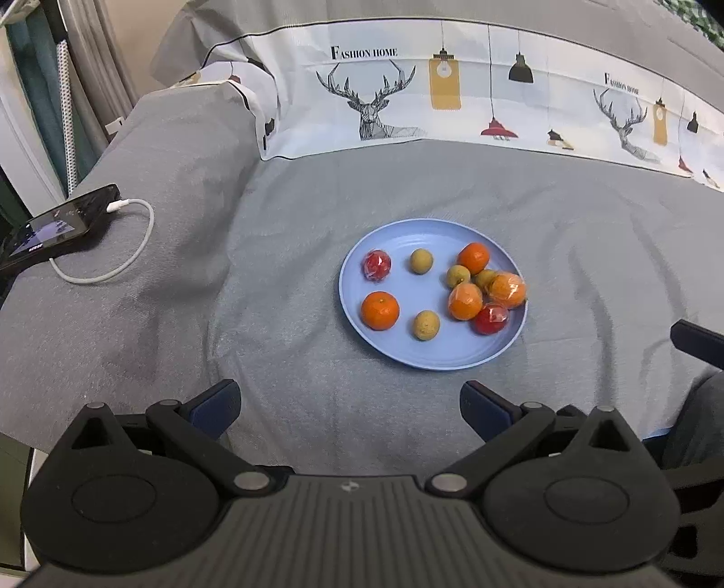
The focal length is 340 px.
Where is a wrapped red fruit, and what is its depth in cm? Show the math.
Location: (377, 266)
Endpoints: (376, 249), (376, 281)
Size in the image = 281 − 249 = 32 px
Actual size ≈ 3.4 cm
Depth = focal length × actual size / size in the image = 340 × 3.4 / 32 = 36.1 cm
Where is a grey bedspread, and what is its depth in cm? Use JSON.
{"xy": [588, 253], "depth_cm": 37.9}
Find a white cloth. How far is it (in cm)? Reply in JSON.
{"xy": [453, 100], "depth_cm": 57.1}
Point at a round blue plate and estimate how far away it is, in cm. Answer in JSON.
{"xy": [398, 348], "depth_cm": 32.1}
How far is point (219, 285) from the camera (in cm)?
36.8
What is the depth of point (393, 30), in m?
0.49
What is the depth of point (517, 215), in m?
0.43
